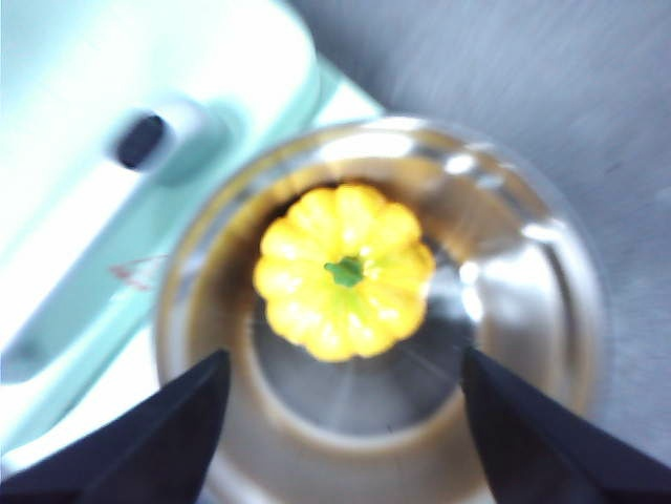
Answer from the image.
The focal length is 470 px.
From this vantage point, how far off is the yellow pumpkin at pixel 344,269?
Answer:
18.8 cm
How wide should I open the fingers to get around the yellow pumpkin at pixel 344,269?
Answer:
7.0 cm
